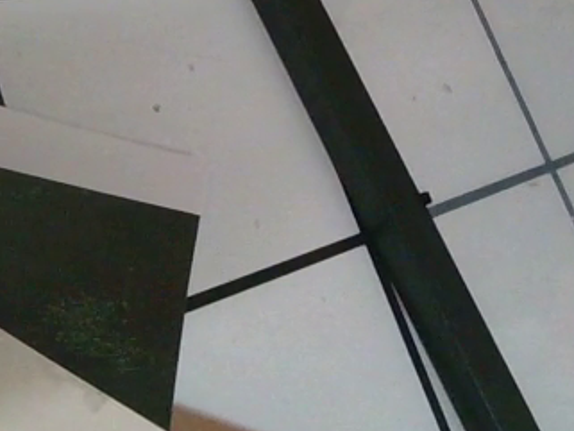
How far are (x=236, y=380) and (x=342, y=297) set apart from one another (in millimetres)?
43

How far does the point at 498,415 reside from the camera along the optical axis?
0.223 metres

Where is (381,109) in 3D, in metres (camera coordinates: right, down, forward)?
(0.033, -0.038, 0.249)

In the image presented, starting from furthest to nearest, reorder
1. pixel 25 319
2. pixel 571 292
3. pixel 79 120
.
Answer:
pixel 571 292 > pixel 79 120 > pixel 25 319

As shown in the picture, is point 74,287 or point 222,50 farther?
point 222,50

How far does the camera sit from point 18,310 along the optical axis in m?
0.173

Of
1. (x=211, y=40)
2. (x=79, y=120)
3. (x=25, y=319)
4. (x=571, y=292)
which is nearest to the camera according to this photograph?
(x=25, y=319)

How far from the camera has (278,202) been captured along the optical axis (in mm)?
219

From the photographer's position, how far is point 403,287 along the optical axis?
0.229m

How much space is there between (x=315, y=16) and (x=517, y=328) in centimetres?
12.8

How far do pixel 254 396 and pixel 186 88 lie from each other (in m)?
0.092

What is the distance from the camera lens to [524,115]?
28.7 cm

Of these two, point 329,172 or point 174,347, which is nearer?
point 174,347

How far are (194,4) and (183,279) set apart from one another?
90 mm

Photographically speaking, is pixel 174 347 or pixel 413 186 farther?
pixel 413 186

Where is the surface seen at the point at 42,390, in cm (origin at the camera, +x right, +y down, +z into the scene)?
(-5.8, 4.1, 17.1)

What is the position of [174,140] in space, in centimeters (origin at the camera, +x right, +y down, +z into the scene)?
(-3.3, -2.2, 20.7)

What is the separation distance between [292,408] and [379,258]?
0.056 m

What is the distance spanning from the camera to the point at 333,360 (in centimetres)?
21.4

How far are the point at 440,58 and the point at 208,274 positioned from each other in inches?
5.22

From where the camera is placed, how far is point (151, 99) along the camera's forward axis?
20.6 centimetres

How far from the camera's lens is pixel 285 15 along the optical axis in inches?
8.91

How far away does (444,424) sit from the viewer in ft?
0.745
